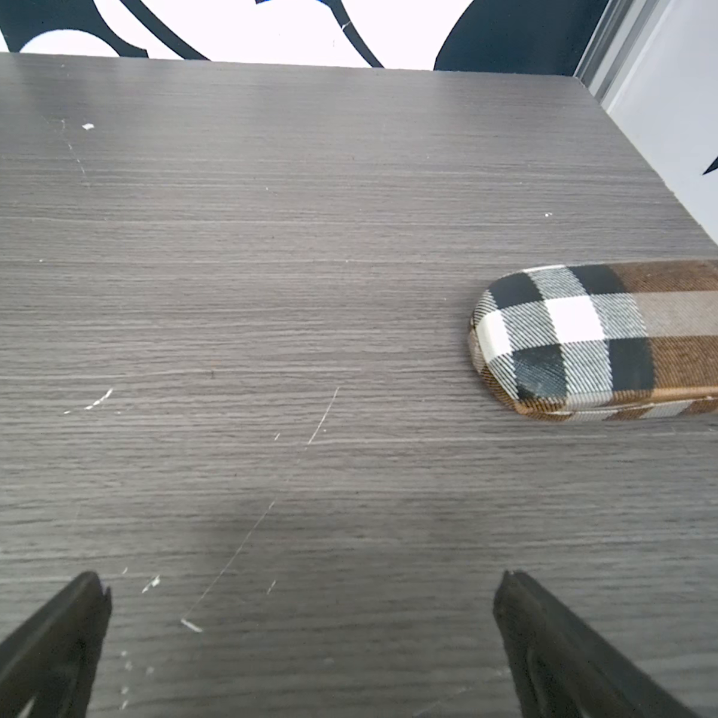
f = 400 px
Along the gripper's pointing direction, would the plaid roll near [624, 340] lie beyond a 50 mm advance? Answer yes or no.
yes
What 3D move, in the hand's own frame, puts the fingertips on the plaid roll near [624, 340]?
right: 11.2 cm, up: 2.8 cm and forward: 7.4 cm
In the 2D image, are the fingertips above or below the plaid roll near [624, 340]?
below
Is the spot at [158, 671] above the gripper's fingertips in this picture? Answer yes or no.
no
